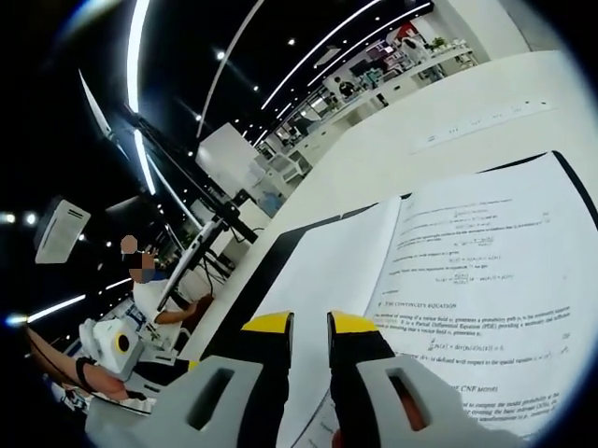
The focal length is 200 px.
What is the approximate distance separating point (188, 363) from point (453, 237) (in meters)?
0.334

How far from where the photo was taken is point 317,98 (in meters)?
4.749

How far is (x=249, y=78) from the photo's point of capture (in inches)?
134.63

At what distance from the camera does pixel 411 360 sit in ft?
0.197

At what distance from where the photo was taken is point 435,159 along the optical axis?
0.213 meters

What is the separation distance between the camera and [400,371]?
5.6 centimetres

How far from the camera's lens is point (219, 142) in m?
4.097

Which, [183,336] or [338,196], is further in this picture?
[183,336]

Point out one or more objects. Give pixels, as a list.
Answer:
- printed page [476, 252]

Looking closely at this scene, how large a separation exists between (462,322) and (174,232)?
1513mm

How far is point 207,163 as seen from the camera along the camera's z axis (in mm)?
4150

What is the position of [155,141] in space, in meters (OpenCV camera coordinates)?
(-0.473, -0.273, 0.439)

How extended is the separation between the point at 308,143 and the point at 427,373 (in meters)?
2.817

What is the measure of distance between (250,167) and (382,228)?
13.165 feet

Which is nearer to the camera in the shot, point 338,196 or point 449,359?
point 449,359

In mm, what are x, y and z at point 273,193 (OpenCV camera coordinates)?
(-700, -730, 4059)

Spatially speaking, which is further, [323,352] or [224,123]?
[224,123]

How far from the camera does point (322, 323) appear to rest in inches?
6.34
